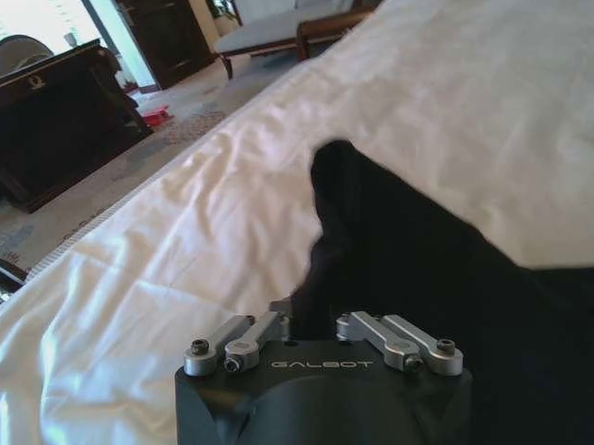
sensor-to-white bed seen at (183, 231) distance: 487 mm.
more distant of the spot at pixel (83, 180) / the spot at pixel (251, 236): The spot at pixel (83, 180).
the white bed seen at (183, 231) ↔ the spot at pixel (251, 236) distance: 115 mm.
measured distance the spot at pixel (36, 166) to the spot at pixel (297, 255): 3039 mm.
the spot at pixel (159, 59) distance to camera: 4373 mm.
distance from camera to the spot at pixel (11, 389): 362 mm.
